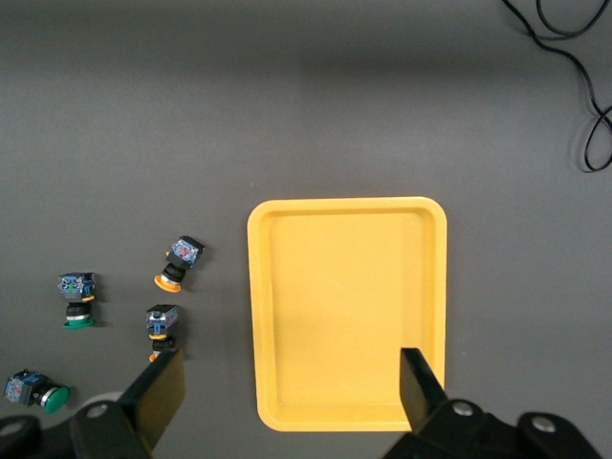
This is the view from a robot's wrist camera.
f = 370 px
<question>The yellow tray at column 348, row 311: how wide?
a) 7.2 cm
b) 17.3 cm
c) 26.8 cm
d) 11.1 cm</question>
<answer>c)</answer>
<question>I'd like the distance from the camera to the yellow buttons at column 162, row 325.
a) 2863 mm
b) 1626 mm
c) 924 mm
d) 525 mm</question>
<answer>d)</answer>
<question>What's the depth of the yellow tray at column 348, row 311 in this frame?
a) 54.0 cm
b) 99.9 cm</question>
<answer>a)</answer>
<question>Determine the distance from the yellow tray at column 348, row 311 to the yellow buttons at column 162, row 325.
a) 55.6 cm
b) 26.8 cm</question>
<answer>b)</answer>
